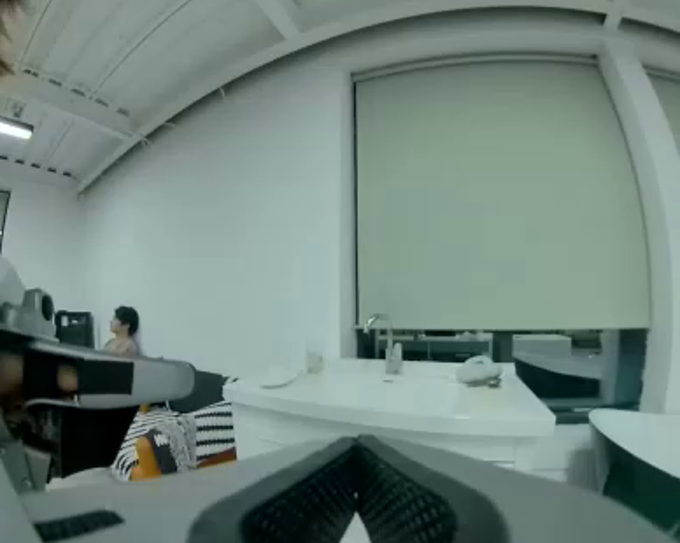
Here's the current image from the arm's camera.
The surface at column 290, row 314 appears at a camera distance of 1.32 m.
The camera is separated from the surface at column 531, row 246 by 1.07 m.
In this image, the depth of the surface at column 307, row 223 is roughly 1.35 m.
